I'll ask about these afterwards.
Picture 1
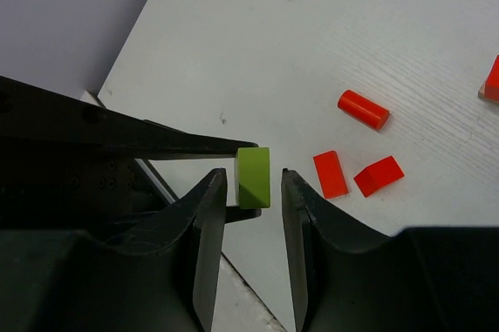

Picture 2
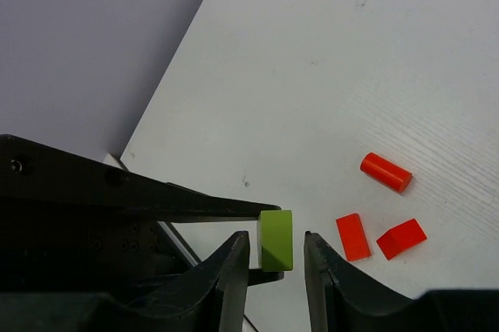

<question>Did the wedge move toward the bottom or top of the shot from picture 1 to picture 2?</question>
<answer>bottom</answer>
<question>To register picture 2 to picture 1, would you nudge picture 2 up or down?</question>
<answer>up</answer>
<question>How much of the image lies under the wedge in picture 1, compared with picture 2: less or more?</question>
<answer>more</answer>
